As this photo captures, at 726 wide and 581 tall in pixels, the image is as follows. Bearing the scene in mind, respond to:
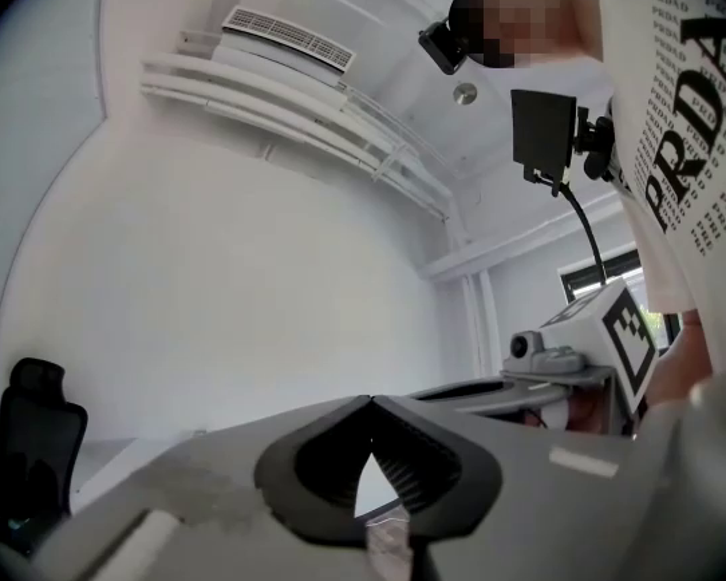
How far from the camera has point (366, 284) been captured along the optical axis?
1788mm

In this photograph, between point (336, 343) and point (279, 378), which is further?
point (336, 343)

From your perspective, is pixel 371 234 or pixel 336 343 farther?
pixel 371 234

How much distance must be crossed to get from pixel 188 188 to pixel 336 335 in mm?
1560

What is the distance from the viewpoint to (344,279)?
1671mm

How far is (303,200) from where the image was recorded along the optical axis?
1646 millimetres

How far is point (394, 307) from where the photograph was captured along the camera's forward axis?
1909 mm

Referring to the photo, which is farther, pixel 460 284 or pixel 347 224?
pixel 460 284

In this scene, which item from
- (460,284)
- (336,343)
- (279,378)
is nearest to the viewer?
(279,378)

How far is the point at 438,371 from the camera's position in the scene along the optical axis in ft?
6.666

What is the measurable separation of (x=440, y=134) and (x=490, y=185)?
2.946 ft

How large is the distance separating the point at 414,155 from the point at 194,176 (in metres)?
1.968

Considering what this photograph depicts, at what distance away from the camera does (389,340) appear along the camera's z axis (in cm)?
176.4

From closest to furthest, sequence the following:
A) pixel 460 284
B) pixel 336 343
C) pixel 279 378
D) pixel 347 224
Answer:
pixel 279 378 → pixel 336 343 → pixel 347 224 → pixel 460 284

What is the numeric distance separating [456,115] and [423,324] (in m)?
2.304

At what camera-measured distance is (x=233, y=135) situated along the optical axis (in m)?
1.379

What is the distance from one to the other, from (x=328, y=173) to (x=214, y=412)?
87.67 inches

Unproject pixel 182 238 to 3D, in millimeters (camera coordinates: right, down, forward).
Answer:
(-1153, -330, 1020)

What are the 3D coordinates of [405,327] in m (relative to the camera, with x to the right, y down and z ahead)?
(0.410, 0.360, 1.923)

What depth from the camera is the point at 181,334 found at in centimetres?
90.7

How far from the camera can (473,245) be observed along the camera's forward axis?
1939 mm

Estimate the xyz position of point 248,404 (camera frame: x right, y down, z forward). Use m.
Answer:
(-0.680, 0.683, 1.014)

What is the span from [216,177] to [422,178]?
6.255 feet
